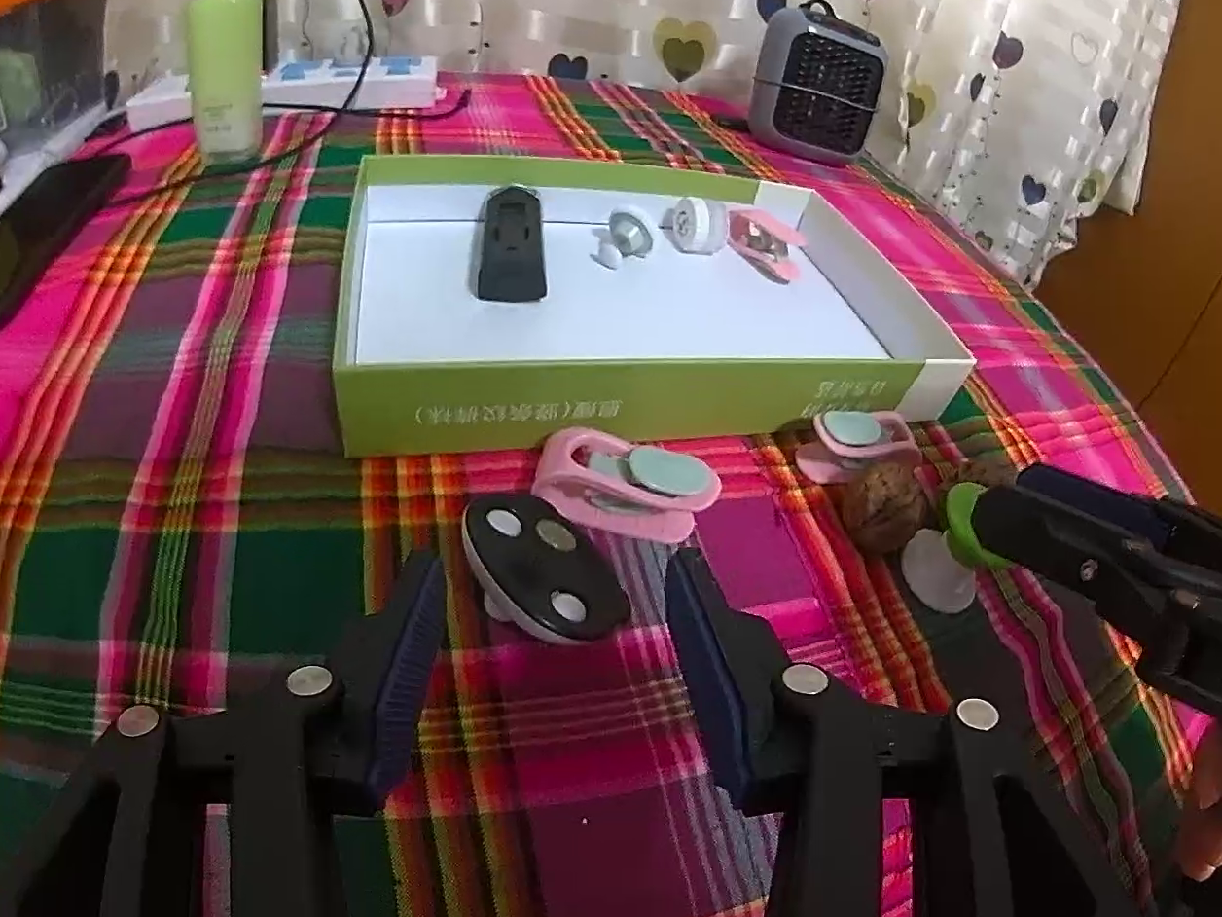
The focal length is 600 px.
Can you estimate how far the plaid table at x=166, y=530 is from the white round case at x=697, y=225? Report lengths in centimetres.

25.0 centimetres

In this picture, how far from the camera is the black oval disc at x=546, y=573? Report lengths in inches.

About 5.3 inches.

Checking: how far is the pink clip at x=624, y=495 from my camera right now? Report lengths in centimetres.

The depth is 15.7 centimetres.

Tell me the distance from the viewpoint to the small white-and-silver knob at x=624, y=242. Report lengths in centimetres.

That's 26.4 centimetres.

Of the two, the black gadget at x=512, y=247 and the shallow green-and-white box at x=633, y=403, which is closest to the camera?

The shallow green-and-white box is closest.

